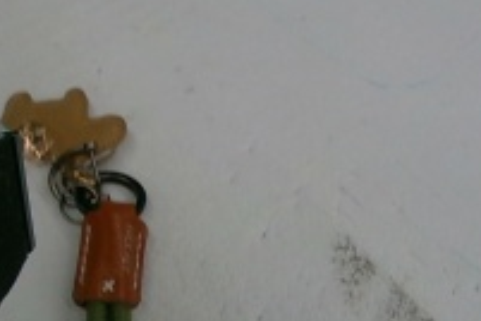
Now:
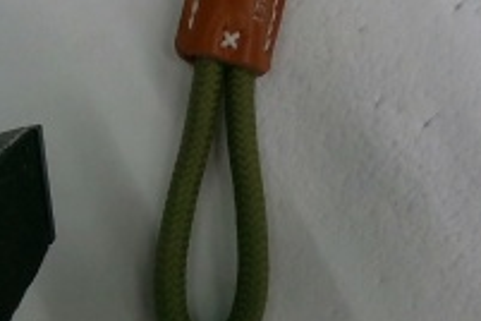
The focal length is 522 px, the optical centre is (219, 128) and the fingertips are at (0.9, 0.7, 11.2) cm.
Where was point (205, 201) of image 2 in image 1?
out of view
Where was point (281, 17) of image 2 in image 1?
[142, 265]
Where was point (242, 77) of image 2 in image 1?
[121, 310]
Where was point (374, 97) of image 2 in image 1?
[219, 306]
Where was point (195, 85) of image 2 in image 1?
out of view
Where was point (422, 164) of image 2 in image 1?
out of view
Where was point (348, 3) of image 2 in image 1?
[190, 247]
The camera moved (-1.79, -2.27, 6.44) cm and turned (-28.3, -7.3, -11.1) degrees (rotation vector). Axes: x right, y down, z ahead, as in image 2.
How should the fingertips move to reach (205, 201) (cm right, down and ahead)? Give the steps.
In image 1: out of view, so can't triangulate
Depth ≈ 12.5 cm
Right of the camera = (x - centre x) · depth / focal length = (205 - 219) · 12.5 / 522 = -0.3 cm
Down from the camera = (y - centre y) · depth / focal length = (201 - 128) · 12.5 / 522 = 1.7 cm
Offset = (right, down, depth) - fingertips = (-0.3, 1.7, 12.5) - (0.9, 0.7, 11.2) = (-1.2, 1.0, 1.3) cm
Is that point where the fingertips would close? maybe
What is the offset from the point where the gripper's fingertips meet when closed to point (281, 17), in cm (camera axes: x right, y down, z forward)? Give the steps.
In image 1: (142, 265)
Lens distortion: small
Corrected for the turn = (142, 265) rotated by (28.3, 7.3, 11.1) degrees = (211, -8)
Parallax in x = 211 - 281 = -70 px
Pixels from centre = 211 - 219 = -8 px
Depth = (focal length · move right - pixels from centre · move ahead) / parallax = (522 · (-1.79) - (-8) · 6.44) / (-70) = (-934.38 - (-51.52)) / (-70) = -882.86 / (-70) = 12.6 cm
Right of the camera = (x - centre x) · depth / focal length = (281 - 219) · 12.6 / 522 = 1.5 cm
Down from the camera = (y - centre y) · depth / focal length = (17 - 128) · 12.6 / 522 = -2.7 cm
Offset = (right, down, depth) - fingertips = (1.5, -2.7, 12.6) - (0.9, 0.7, 11.2) = (0.6, -3.4, 1.4) cm
Is that point where the fingertips would close? no
